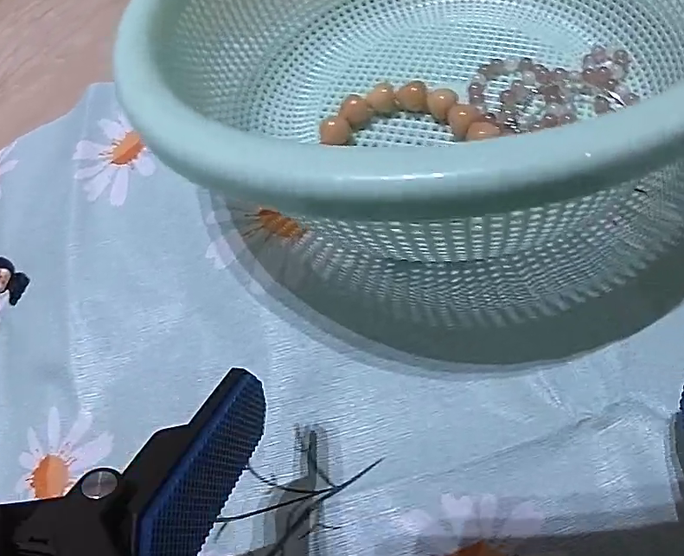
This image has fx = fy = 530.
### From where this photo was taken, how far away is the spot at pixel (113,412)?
Looks like 16.8 centimetres.

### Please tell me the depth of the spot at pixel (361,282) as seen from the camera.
Roughly 16.8 centimetres.

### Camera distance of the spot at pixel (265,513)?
Looks like 13.9 centimetres.

